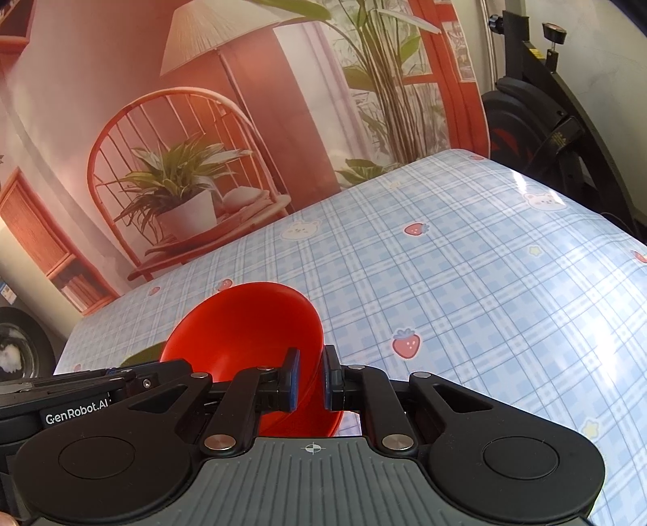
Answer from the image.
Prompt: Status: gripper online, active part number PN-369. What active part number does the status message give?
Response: The active part number is PN-369.

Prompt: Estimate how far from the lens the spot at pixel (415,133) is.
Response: ~0.60 m

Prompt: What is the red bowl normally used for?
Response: Holding or serving food

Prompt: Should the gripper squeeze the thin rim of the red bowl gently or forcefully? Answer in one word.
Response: Gently

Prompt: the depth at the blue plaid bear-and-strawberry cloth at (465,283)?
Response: ~0.27 m

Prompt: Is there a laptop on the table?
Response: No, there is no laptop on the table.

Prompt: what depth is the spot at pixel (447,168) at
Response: ~0.43 m

